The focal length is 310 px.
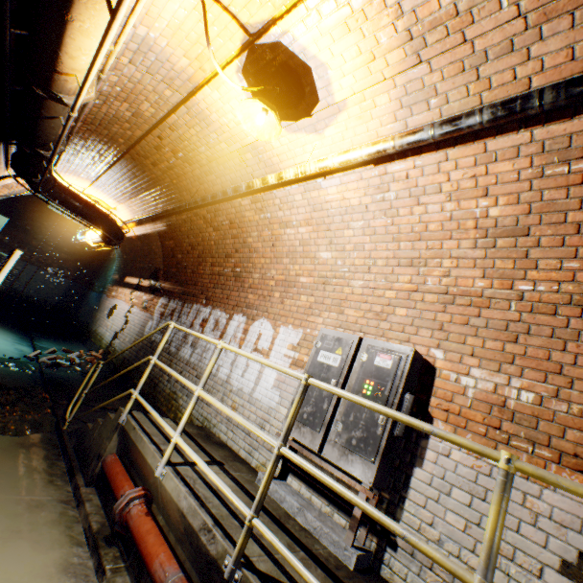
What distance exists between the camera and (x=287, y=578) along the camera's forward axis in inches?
78.4

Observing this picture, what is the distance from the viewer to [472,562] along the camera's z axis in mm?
2262

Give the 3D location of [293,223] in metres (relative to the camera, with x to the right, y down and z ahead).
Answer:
(0.04, -1.02, 4.64)

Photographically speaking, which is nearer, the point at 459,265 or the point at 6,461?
the point at 459,265

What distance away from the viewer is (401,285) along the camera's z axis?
3.49m

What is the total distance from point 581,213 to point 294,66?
269 centimetres

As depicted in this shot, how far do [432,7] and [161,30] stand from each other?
8.09 ft

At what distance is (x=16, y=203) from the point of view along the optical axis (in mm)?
13798

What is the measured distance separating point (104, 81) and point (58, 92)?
1484 millimetres

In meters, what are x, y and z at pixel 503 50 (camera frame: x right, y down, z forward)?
(1.50, -1.71, 2.19)

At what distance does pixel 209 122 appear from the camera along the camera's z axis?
405 centimetres

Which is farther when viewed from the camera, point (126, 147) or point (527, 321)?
point (126, 147)

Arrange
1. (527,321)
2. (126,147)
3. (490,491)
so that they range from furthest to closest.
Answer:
(126,147), (527,321), (490,491)

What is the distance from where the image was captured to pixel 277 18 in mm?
2658

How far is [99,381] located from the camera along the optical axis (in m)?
7.47

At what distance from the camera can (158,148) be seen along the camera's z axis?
5154 millimetres

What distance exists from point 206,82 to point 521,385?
4.41 meters

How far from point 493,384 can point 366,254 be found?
6.23ft

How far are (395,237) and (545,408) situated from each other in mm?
2054

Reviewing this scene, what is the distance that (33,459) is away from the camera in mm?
3857

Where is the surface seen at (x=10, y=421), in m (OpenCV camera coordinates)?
(-3.99, 1.85, 4.33)

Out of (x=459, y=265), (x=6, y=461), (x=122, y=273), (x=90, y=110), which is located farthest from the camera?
(x=122, y=273)
